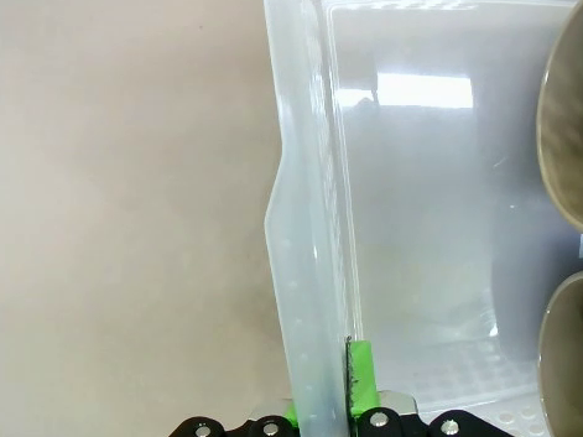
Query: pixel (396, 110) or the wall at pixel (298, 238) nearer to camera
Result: the wall at pixel (298, 238)
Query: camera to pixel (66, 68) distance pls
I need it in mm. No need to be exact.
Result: about 180 mm
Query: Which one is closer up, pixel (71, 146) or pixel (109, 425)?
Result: pixel (71, 146)
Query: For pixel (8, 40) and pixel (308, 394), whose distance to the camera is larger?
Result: pixel (8, 40)
